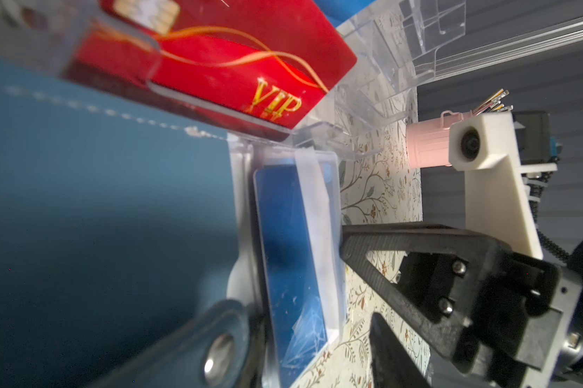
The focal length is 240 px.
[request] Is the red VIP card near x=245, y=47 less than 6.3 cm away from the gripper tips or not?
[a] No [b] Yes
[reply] [a] No
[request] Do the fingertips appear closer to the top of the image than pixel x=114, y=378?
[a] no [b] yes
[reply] [b] yes
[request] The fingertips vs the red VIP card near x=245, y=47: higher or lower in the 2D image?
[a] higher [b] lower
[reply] [b] lower
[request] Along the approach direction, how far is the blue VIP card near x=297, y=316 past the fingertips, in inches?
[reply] 0.4 in
